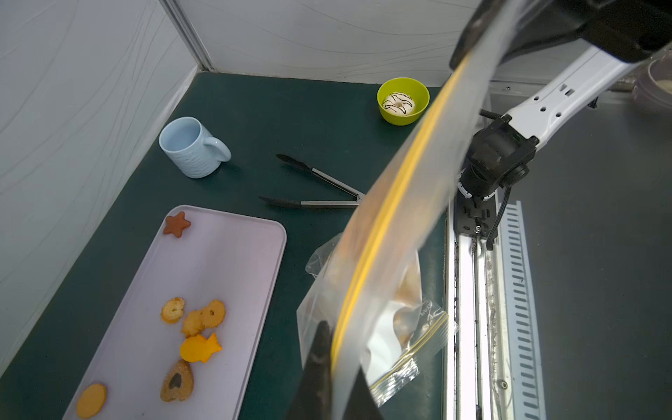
Give the along-axis distance from the fingertip plane to the pale purple tray at 236,254. Use centimetres. Leave out the unit. 29.8
How far does the pale purple tray at 236,254 sit to either side of the jaws? Use centimetres. Leave out the unit. Count right as positive. -18.3
